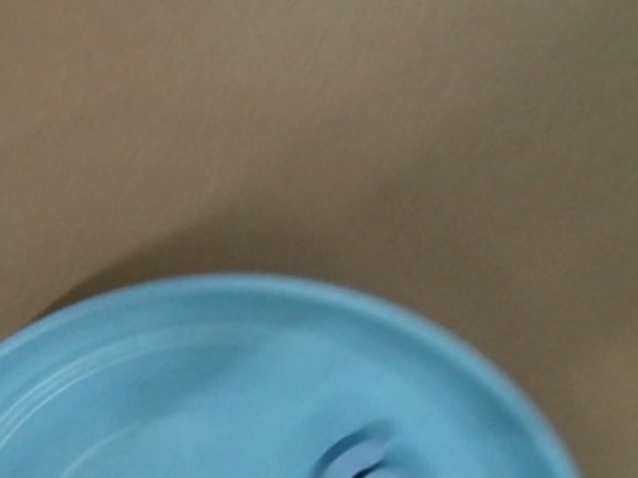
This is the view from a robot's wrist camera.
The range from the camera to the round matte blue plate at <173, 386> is 20.7 cm.
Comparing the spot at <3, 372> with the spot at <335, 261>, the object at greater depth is the spot at <335, 261>.
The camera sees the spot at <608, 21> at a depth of 21.6 cm.
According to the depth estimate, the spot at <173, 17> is 19.9 cm from the camera.
